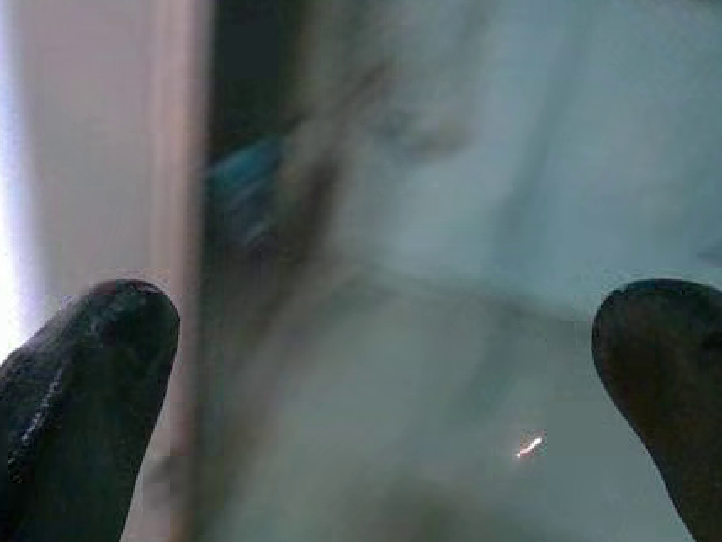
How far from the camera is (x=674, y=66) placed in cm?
86.2

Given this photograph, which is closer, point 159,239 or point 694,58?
point 159,239

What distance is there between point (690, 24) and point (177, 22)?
714 millimetres

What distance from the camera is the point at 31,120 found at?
0.281 meters

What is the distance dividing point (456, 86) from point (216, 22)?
598mm

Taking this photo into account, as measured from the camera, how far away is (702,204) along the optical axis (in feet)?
3.085

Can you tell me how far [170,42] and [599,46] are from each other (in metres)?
0.684

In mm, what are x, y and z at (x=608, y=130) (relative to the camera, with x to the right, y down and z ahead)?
(334, -190, 928)

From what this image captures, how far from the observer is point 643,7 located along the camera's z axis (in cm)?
84.1

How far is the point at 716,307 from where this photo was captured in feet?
0.270

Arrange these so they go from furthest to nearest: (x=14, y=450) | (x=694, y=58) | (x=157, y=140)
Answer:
(x=694, y=58) → (x=157, y=140) → (x=14, y=450)

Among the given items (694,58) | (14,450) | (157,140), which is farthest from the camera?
(694,58)

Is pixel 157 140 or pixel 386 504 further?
pixel 386 504

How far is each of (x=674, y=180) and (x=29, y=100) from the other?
87.4 cm

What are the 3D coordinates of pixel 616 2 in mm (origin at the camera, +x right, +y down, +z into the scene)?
(317, -333, 847)

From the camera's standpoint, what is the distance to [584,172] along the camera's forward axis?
973mm

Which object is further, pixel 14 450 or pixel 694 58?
pixel 694 58

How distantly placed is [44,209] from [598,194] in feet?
2.753

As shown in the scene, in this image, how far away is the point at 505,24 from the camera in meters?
0.884

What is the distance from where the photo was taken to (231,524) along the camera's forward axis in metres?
0.835

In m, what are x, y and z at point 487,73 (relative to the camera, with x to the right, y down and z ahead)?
(0.171, -0.269, 0.926)

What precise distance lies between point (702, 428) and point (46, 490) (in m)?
0.072

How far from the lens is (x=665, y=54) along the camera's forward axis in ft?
2.818
